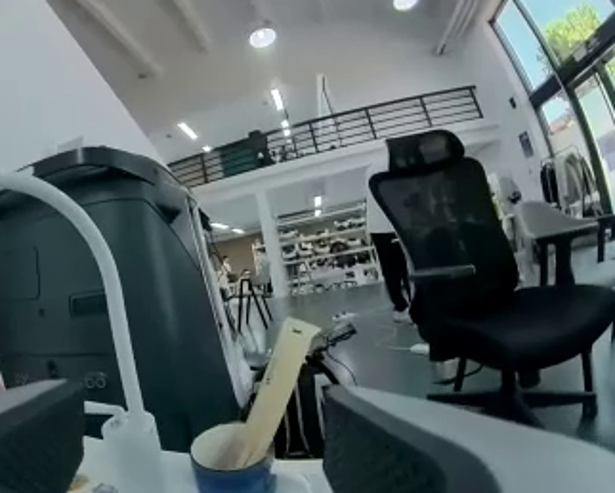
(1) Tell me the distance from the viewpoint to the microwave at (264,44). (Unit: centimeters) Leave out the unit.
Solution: not in frame
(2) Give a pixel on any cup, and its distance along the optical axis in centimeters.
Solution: (230,490), 19.1 cm
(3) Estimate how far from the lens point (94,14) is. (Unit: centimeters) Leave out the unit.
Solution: 315.6
